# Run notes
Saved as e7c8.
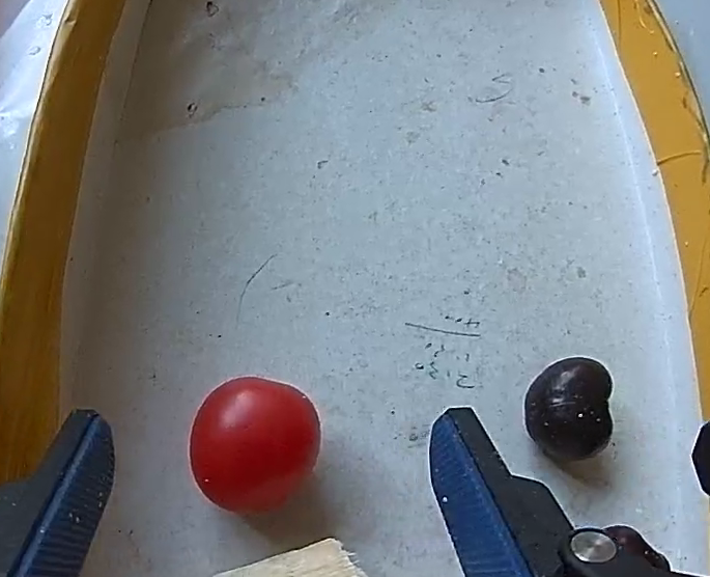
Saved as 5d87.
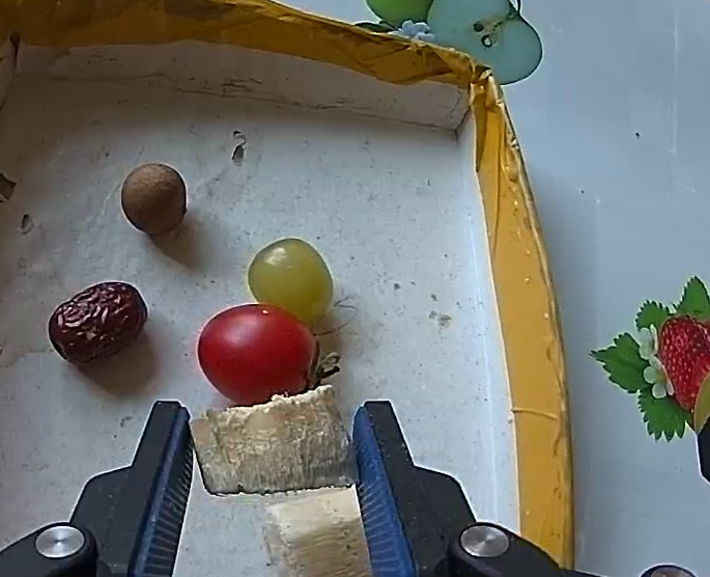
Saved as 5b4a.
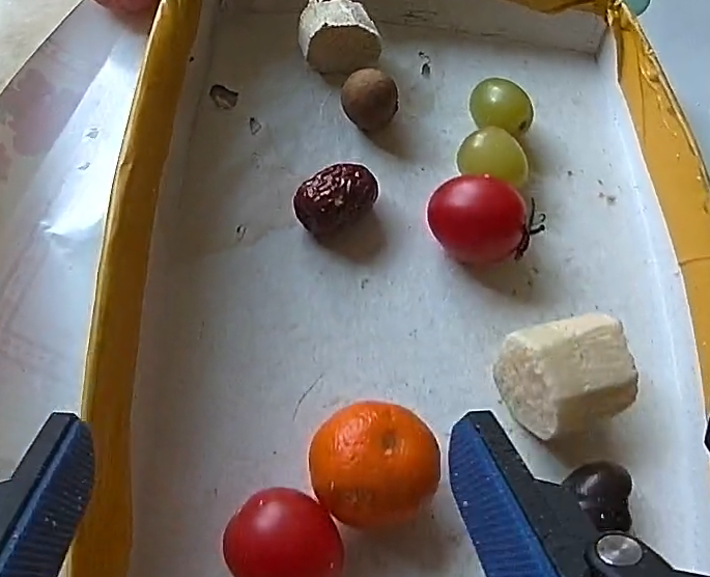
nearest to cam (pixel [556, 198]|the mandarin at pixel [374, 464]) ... The mandarin at pixel [374, 464]
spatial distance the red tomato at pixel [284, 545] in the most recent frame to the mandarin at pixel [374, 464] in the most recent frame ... 3.0 cm
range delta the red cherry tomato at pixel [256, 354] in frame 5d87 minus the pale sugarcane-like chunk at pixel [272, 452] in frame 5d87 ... 6.4 cm
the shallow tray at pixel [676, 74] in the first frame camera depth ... 19.3 cm
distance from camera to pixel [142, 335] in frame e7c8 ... 16.7 cm
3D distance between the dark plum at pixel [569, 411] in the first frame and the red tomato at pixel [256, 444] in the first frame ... 8.2 cm
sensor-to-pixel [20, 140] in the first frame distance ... 19.0 cm
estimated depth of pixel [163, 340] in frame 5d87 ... 19.1 cm
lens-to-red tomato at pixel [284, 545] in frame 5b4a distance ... 15.0 cm
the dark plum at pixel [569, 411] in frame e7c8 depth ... 16.1 cm
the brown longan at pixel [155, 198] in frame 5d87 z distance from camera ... 18.7 cm
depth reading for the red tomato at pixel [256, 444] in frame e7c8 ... 13.8 cm
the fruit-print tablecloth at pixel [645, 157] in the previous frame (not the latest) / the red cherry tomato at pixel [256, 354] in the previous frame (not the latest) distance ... 21.8 cm
